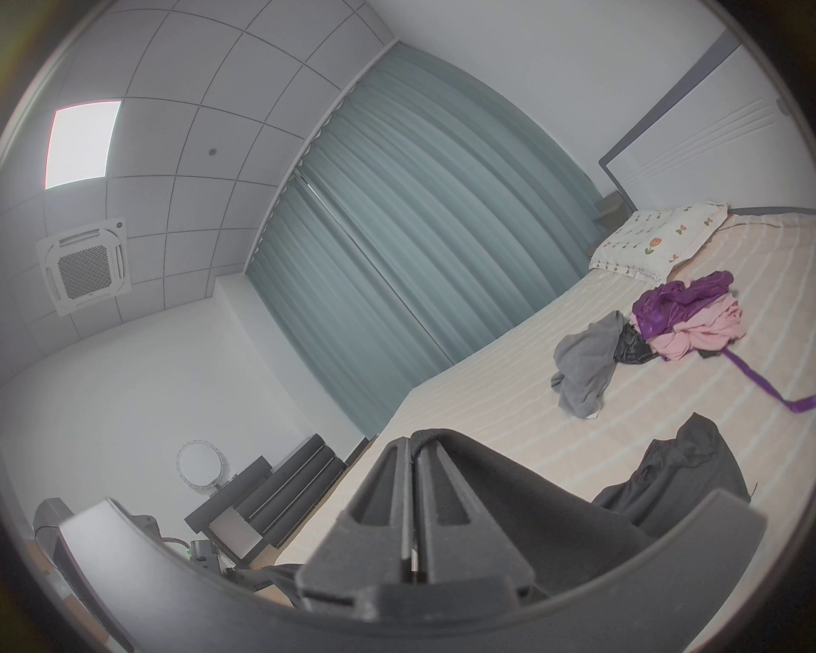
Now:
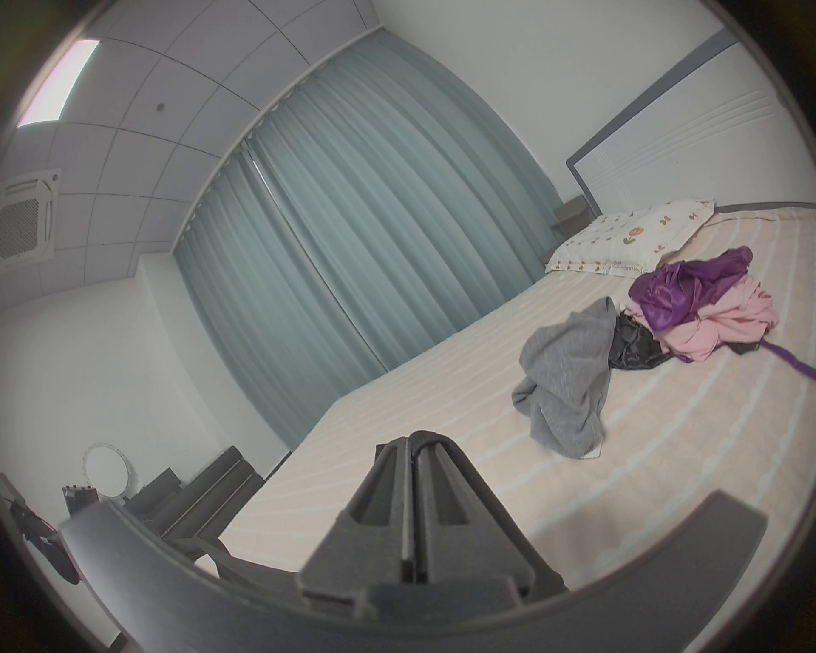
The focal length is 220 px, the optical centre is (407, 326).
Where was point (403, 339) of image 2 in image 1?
[467, 335]
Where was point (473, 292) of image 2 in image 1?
[525, 288]
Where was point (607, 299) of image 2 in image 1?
[617, 312]
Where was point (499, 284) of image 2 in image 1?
[549, 279]
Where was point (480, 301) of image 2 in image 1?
[531, 297]
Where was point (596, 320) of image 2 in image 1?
[606, 329]
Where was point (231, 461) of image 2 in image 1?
[315, 447]
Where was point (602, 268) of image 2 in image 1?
[631, 272]
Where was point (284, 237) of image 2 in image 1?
[351, 253]
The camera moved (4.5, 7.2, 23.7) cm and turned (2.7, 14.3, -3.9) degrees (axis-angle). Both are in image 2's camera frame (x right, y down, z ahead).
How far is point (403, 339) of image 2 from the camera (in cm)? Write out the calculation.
Match in image 1: (467, 335)
Lens distortion: small
Corrected for the turn = (467, 335) rotated by (-2.7, -14.3, 3.9) degrees = (410, 347)
Shift in y = 347 − 339 = 8 px, too small to triangulate
Depth ≈ 155.7 cm
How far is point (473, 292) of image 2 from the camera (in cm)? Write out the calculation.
Match in image 1: (525, 288)
Lens distortion: too large to triangulate
Depth ≈ 139.7 cm
